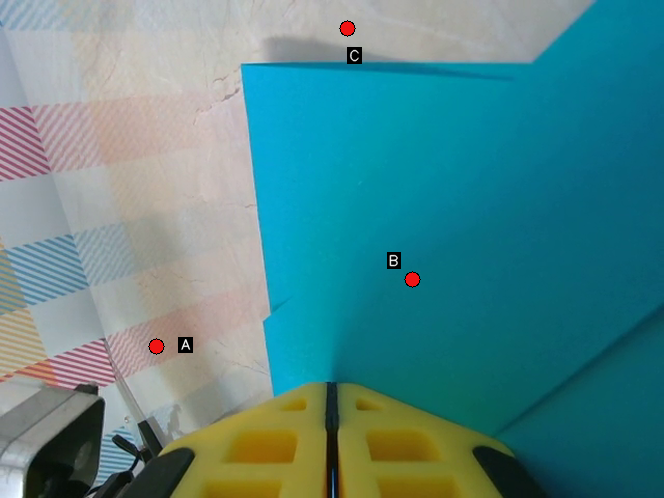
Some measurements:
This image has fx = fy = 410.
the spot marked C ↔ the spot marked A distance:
26.7 centimeters
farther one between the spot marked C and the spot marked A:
the spot marked A
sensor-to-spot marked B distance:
6.6 centimeters
